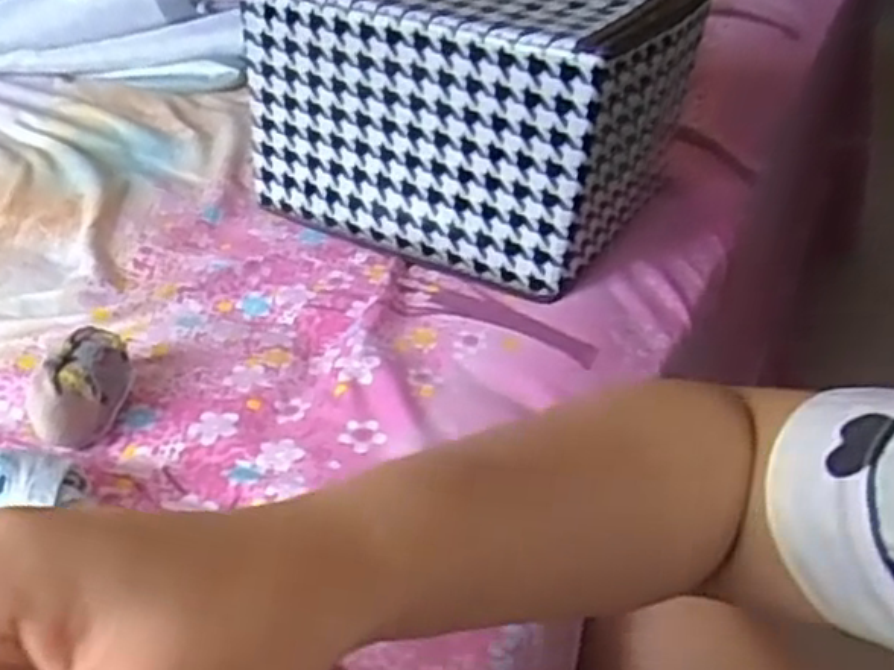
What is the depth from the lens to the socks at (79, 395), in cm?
56.9
